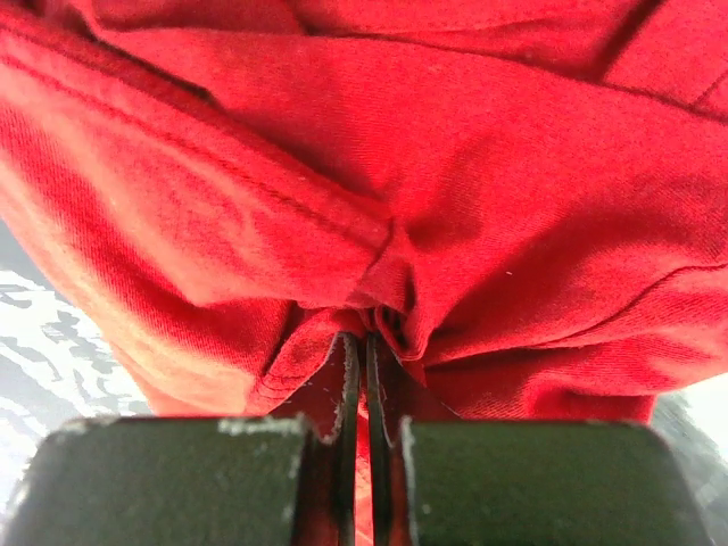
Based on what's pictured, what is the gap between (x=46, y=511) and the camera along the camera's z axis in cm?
3.0

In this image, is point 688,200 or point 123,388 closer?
point 688,200

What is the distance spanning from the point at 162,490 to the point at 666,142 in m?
0.111

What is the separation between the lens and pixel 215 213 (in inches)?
4.41

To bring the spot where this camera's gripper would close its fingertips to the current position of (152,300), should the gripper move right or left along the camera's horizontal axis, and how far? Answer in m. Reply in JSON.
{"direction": "left", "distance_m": 0.060}

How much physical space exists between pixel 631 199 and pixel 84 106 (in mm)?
131

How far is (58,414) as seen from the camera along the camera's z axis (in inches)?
9.14

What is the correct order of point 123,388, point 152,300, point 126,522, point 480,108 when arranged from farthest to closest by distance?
point 123,388 → point 152,300 → point 480,108 → point 126,522

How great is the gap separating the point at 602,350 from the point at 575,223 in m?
0.040

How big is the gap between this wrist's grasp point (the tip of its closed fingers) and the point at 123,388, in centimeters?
13.2

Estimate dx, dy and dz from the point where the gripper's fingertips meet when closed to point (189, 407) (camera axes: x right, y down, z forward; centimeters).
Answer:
(-6.5, 2.9, 1.7)

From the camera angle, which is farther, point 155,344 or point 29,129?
point 155,344

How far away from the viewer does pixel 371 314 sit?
12.4 centimetres

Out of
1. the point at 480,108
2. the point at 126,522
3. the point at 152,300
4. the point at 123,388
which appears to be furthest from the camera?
the point at 123,388

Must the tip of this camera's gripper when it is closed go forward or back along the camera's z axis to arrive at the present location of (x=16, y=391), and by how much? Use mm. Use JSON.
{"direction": "forward", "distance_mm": 76}

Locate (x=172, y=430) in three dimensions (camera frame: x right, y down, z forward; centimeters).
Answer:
(-1.5, 1.2, 3.3)

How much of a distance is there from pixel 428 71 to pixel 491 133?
19mm

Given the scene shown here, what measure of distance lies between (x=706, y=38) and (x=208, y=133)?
0.108 meters

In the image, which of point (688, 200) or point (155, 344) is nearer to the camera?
point (688, 200)

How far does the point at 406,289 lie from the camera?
0.115m

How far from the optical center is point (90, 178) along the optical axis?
114mm

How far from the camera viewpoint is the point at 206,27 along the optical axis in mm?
96

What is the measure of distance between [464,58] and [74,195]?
0.103 meters

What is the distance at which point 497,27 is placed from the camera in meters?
0.090

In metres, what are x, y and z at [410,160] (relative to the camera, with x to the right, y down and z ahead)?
(0.010, -0.027, 0.102)

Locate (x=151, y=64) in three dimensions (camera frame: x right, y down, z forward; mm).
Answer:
(-51, -50, 103)

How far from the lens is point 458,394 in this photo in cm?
13.8
